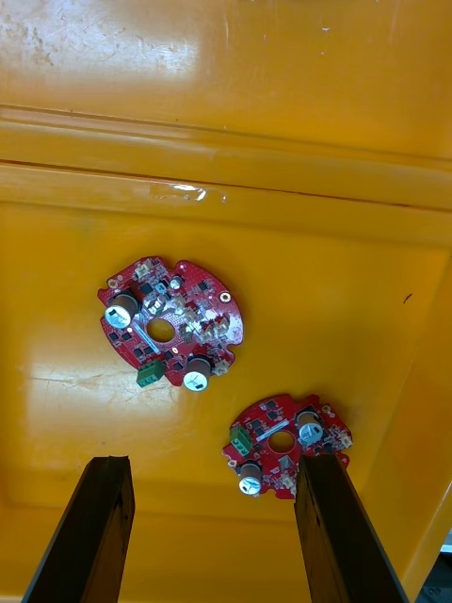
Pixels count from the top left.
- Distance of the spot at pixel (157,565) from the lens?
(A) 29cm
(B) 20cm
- A
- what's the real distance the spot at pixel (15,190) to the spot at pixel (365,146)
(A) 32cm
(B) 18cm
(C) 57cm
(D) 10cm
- B
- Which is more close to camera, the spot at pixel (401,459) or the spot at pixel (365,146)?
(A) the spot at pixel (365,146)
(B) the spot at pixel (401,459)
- A
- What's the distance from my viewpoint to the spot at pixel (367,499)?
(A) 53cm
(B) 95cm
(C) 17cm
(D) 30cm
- D
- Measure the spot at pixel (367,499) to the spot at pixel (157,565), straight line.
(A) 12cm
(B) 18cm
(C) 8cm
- B
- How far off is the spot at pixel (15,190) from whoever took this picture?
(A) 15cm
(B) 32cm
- A
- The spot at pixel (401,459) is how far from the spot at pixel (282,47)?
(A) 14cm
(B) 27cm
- B
